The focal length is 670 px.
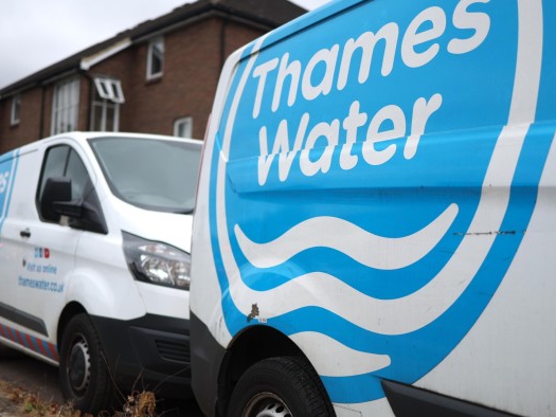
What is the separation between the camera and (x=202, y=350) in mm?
3281

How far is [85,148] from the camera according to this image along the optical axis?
509 cm

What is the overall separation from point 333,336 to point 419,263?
49 centimetres

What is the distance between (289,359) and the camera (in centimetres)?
269

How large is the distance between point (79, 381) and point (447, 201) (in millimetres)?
3142

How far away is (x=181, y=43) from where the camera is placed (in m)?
19.8

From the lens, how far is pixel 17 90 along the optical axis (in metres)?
28.0

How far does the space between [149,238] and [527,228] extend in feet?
9.43

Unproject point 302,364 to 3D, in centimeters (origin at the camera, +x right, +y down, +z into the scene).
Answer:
(10, 62, 264)

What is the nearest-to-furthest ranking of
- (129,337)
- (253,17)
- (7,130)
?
(129,337)
(253,17)
(7,130)

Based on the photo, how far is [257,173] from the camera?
2956mm

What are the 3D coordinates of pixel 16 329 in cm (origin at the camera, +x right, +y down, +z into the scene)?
(-218, 101, 558)

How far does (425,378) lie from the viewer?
210 centimetres

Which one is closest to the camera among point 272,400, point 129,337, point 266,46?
point 272,400

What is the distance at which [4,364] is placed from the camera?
6945 mm

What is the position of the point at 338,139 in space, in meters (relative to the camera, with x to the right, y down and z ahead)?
(0.23, -0.27, 2.58)

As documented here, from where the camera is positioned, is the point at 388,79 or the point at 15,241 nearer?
the point at 388,79

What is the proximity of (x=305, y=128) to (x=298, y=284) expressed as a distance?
638 millimetres

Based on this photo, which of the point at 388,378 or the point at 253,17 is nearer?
the point at 388,378

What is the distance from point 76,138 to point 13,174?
1403 mm

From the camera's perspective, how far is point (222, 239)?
3192 mm

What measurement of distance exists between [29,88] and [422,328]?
90.8 ft

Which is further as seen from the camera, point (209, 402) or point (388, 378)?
point (209, 402)
